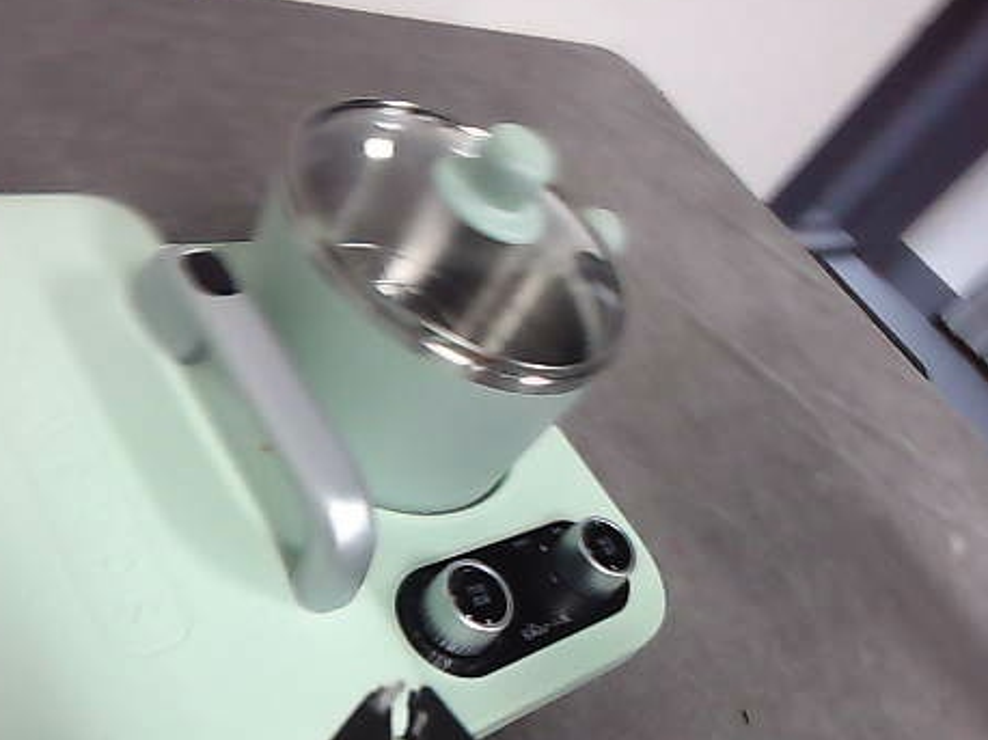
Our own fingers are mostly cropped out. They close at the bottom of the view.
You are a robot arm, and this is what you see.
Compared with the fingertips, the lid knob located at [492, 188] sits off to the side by 3 centimetres right.
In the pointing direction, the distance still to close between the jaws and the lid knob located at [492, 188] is 28 centimetres.
